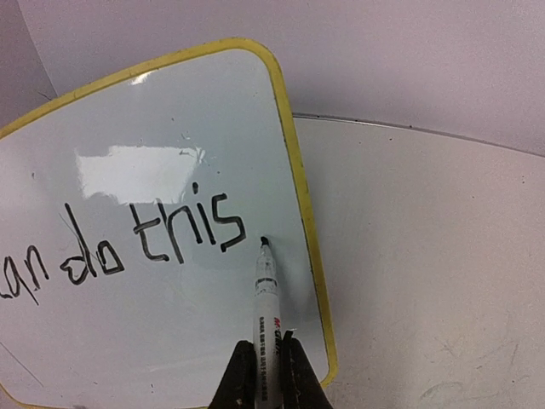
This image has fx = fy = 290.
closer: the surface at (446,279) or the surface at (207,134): surface at (207,134)
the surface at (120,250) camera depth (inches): 5
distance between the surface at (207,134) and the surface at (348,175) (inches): 10
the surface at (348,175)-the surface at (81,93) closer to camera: surface at (81,93)
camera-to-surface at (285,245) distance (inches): 5
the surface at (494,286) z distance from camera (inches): 8
